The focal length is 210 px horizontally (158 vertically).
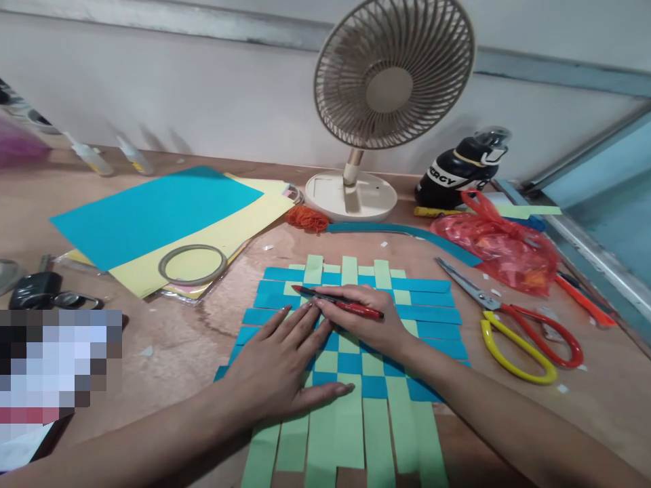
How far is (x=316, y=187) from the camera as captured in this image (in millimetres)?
428

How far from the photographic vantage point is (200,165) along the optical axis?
19.59 inches

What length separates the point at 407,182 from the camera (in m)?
0.527

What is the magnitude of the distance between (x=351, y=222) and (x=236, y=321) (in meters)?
0.280

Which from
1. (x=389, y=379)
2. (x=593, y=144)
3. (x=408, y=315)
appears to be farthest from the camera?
(x=593, y=144)

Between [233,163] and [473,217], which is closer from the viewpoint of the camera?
[473,217]

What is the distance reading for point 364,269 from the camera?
1.156 ft

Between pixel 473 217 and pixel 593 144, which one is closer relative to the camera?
pixel 473 217

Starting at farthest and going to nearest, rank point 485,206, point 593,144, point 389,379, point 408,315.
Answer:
1. point 593,144
2. point 485,206
3. point 408,315
4. point 389,379

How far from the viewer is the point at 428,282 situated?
35.0 cm

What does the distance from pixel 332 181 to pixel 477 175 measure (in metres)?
0.259

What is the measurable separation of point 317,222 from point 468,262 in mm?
289

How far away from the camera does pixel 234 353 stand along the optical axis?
0.842 feet

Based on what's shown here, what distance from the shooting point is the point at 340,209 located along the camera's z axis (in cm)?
39.5

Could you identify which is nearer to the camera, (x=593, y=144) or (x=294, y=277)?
(x=294, y=277)

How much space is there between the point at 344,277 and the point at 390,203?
21.5cm

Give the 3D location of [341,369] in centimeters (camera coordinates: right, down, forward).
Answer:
(1.9, 20.0, 25.9)

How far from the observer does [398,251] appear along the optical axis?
1.275 ft

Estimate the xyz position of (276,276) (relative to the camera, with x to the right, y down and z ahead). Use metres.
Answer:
(-0.077, 0.067, 0.329)

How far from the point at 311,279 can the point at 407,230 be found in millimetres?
234

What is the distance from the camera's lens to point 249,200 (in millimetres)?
423

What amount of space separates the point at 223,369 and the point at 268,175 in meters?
0.482

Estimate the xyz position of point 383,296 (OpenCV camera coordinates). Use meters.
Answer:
(0.067, 0.080, 0.248)
